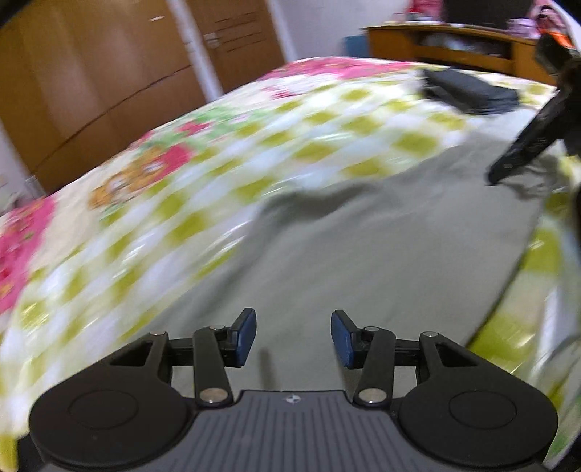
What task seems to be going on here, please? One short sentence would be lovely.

Grippers seem to be handling or folding a piece of cloth.

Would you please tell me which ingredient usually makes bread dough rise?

Yeast

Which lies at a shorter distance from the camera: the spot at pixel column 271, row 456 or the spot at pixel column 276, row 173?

spot at pixel column 271, row 456

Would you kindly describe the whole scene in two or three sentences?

A large grey piece of fabric is spread over a patterned cover with yellow checks and pink areas. A black two-fingered gripper reaches in from the bottom, and another black device is visible at the right edge. Brown wooden furniture stands in the background.

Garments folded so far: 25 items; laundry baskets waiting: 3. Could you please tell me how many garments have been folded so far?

25 items

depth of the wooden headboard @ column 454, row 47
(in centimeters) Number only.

90.6

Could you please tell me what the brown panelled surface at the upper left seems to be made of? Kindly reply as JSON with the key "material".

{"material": "wood"}

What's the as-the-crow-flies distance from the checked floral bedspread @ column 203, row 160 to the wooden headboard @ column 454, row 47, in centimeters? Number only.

139.5

